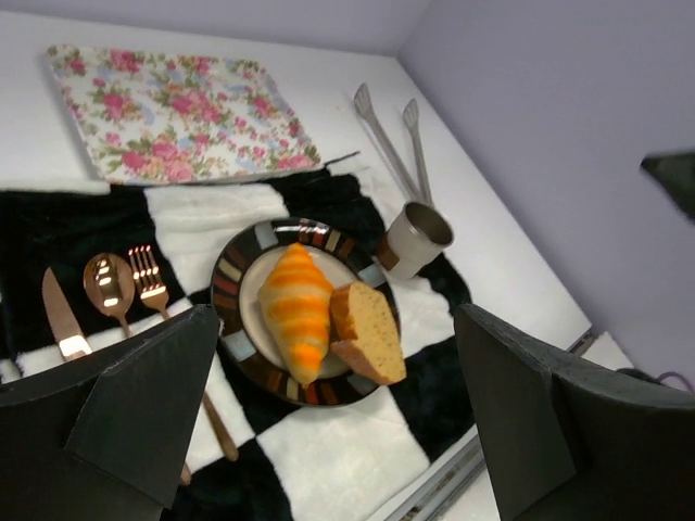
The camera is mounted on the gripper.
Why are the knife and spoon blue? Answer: They're copper-coloured, not blue.
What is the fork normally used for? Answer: Picking up food to eat.
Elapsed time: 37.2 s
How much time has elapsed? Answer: 37.2 s
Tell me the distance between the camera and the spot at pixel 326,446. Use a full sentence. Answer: The camera is separated from the spot at pixel 326,446 by 0.400 m.
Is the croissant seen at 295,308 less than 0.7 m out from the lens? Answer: yes
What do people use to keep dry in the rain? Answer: An umbrella or raincoat.
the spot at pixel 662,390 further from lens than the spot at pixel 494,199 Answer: no
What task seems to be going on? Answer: Handling bread on a plate.
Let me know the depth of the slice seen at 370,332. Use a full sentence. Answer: The range from the camera to the slice seen at 370,332 is 0.429 m.
